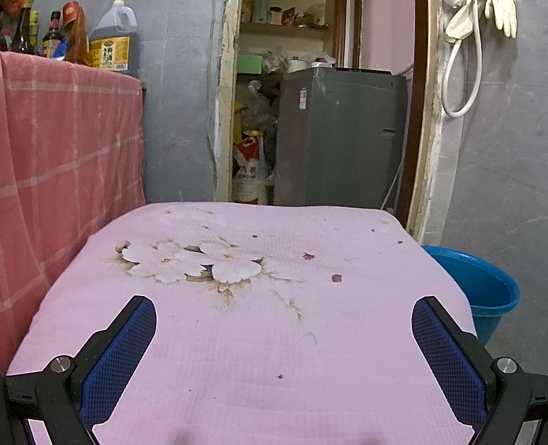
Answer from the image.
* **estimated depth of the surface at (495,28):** 0.65 m
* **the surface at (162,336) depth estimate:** 0.22 m
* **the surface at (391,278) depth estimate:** 0.31 m
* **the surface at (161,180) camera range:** 0.84 m
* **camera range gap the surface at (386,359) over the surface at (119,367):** 0.13 m
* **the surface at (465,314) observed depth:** 0.26 m
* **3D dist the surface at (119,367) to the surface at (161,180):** 0.83 m
